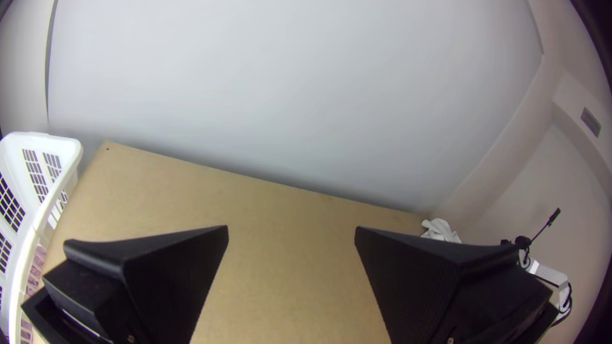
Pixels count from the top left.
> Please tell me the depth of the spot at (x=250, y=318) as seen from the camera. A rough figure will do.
28 cm from the camera.
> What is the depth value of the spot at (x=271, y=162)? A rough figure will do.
Roughly 66 cm.
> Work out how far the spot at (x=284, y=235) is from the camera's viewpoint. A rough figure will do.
I'd say 45 cm.
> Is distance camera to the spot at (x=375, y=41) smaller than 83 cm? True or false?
true
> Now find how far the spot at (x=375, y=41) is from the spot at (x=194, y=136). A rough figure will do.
Around 53 cm.
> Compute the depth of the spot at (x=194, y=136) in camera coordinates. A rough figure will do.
Maybe 55 cm.
